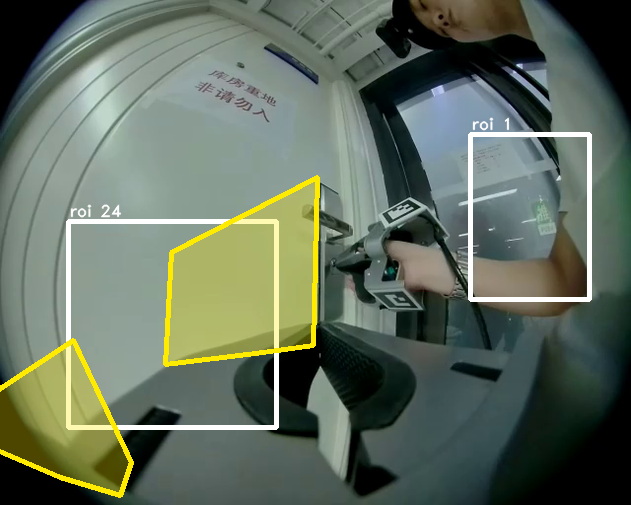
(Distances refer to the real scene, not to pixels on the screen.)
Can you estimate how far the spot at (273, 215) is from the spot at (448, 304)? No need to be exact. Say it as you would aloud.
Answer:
Twenty-eight inches.
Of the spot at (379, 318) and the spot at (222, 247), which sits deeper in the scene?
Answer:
The spot at (379, 318).
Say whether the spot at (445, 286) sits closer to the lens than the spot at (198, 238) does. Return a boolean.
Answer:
True
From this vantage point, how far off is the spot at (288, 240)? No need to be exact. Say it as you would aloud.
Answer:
Eleven inches.
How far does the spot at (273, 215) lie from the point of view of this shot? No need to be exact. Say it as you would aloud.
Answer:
Ten inches.
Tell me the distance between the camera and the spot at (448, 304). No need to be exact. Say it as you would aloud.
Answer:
Nineteen inches.
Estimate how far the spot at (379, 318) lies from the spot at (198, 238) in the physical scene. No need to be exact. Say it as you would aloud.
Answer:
Seventeen inches.
